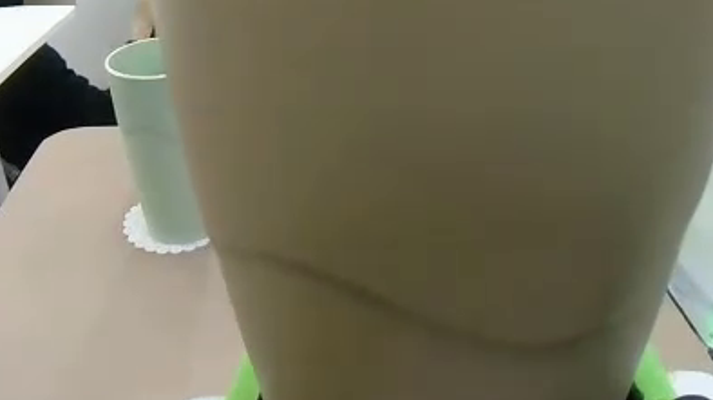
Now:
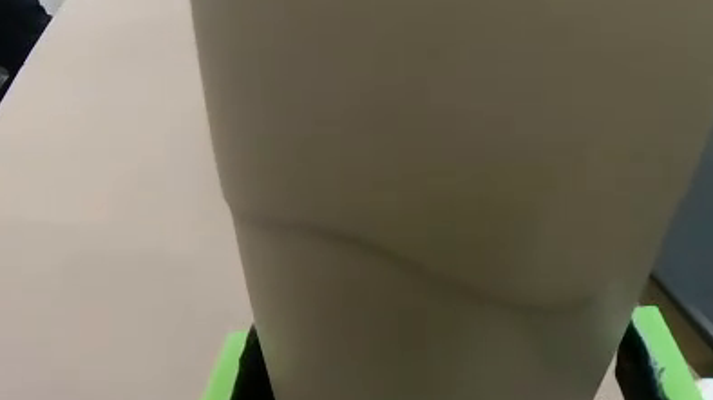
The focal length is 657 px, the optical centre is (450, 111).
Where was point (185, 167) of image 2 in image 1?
out of view
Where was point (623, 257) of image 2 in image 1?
on the gripper
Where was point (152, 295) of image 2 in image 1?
out of view
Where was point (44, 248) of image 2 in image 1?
out of view
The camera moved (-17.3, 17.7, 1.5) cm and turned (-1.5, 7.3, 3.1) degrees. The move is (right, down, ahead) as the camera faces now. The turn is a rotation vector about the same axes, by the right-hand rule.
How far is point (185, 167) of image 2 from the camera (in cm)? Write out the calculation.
In image 1: out of view, so can't triangulate
Estimated depth ≈ 28.8 cm
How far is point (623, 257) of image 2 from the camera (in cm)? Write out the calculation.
In image 1: it moves with the camera, so can't triangulate
Estimated depth ≈ 7.7 cm
